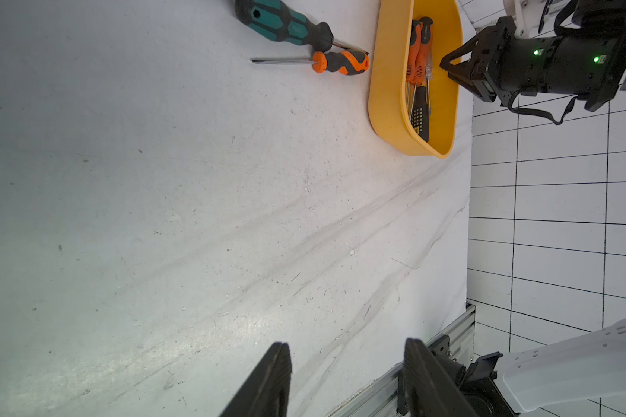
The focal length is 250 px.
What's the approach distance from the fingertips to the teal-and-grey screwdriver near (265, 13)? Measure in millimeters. The approach-axis offset between the TCP and the teal-and-grey screwdriver near (265, 13) is 190 millimeters.
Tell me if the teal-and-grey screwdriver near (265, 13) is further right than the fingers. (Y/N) N.
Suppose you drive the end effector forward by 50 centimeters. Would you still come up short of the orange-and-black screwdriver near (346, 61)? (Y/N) N.
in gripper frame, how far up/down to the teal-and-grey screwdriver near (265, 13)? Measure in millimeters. For the arm to point straight at the teal-and-grey screwdriver near (265, 13), its up/down shift in the gripper's own frame is 129 millimeters up.
